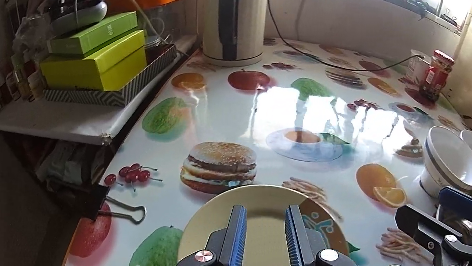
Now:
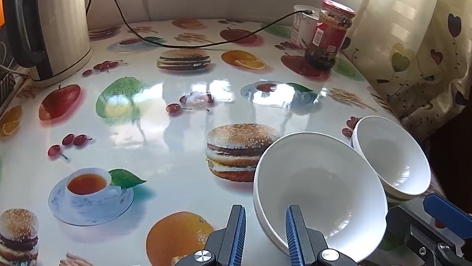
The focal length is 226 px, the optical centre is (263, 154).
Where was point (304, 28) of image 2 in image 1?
[418, 69]
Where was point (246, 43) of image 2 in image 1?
[379, 74]
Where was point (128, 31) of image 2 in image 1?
[285, 44]
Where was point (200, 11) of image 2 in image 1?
[338, 41]
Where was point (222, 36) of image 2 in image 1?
[361, 65]
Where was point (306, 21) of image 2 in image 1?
[420, 64]
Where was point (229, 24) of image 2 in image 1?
[361, 56]
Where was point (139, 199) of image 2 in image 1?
[346, 152]
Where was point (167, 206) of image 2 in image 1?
[365, 159]
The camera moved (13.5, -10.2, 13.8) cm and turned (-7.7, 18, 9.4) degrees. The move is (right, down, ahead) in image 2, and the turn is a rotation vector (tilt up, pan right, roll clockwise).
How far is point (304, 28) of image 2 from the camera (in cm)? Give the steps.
Match in image 1: (418, 69)
Lens distortion: too large to triangulate
Depth by eye: about 42.2 cm
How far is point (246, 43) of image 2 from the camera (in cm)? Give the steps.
Match in image 1: (379, 74)
Lens distortion: too large to triangulate
Depth by eye: about 43.1 cm
